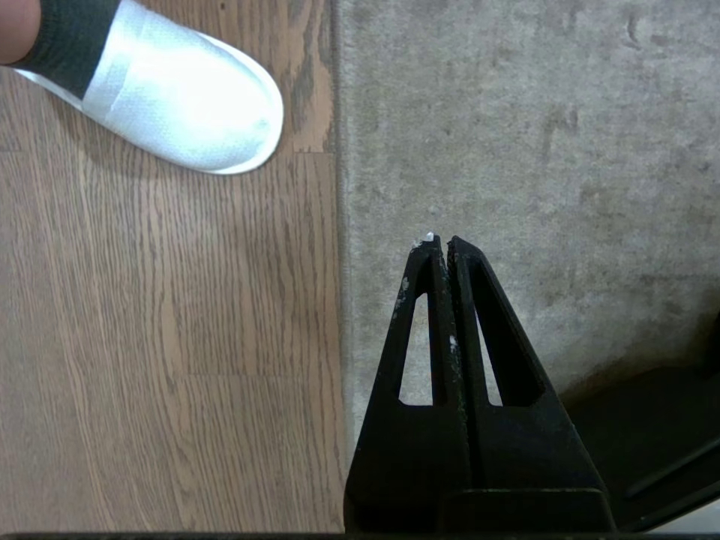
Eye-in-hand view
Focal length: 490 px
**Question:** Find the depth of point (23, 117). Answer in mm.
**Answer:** Point (23, 117) is at a depth of 471 millimeters.

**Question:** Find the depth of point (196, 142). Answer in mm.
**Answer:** Point (196, 142) is at a depth of 425 millimeters.

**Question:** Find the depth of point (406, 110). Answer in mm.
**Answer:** Point (406, 110) is at a depth of 433 millimeters.

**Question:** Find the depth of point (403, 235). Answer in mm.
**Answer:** Point (403, 235) is at a depth of 466 millimeters.

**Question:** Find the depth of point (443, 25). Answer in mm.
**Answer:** Point (443, 25) is at a depth of 410 millimeters.

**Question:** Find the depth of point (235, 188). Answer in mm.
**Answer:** Point (235, 188) is at a depth of 473 millimeters.

